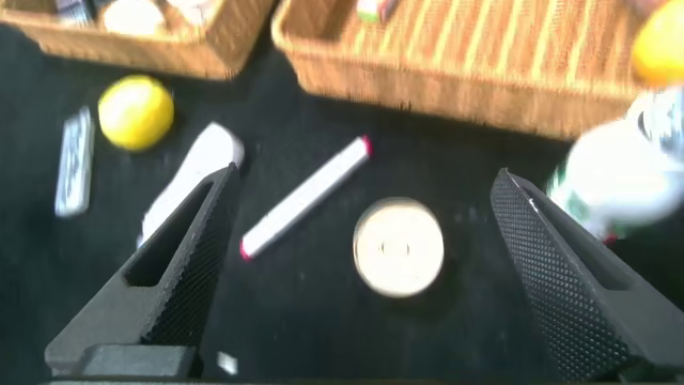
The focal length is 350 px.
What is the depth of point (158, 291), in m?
0.08
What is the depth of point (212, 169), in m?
0.34
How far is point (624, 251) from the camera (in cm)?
24.3
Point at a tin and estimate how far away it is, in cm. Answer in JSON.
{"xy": [398, 246], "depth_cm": 25.8}
